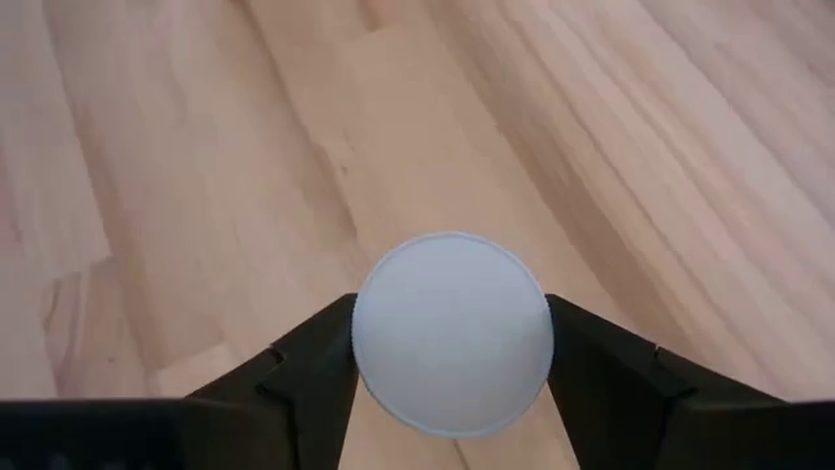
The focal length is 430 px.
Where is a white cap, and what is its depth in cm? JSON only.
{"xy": [450, 328], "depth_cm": 8.5}
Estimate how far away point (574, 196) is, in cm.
25.4
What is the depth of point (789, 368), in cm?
22.3
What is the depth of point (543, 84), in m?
0.279
